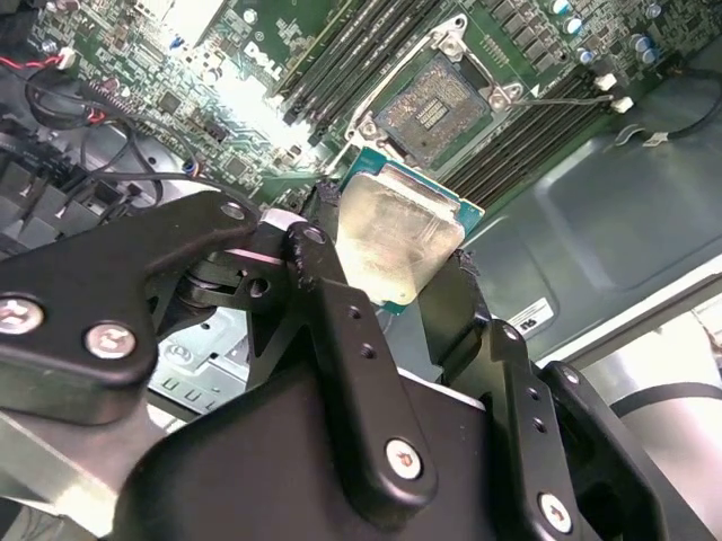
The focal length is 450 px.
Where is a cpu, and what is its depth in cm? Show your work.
Pixel: (401, 241)
Edges: (338, 203), (442, 264)
Span in pixels = √((442 − 338)² + (264 − 203)²) = 121 px
Actual span ≈ 4.1 cm
Depth = focal length × actual span ÷ span in pixels = 450 × 4.1 ÷ 121 = 15.2 cm
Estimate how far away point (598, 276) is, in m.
0.234
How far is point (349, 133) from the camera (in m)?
0.303
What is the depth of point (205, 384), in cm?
33.4
